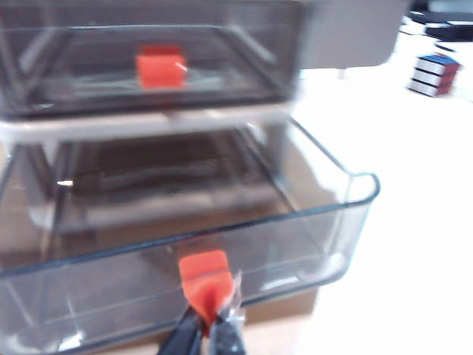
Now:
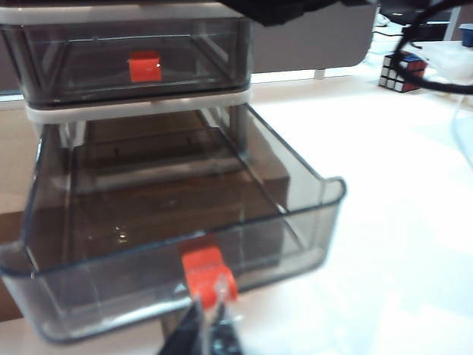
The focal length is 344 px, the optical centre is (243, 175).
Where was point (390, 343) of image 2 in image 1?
out of view
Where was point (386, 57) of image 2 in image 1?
[419, 59]
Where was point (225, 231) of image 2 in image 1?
moved
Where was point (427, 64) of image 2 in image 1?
[462, 68]
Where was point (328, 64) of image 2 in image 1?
[350, 63]
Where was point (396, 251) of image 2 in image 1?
[458, 294]
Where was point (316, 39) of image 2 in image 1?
[343, 36]
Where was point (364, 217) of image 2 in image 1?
[414, 247]
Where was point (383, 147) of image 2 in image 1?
[422, 161]
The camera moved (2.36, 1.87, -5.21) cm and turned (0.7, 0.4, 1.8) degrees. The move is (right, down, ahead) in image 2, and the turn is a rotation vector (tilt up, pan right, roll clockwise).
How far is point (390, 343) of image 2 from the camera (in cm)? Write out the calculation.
Match in image 1: out of view, so can't triangulate
Estimated depth ≈ 23.2 cm
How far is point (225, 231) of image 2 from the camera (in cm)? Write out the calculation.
Match in image 1: it moved, so can't triangulate
Estimated depth ≈ 12.5 cm
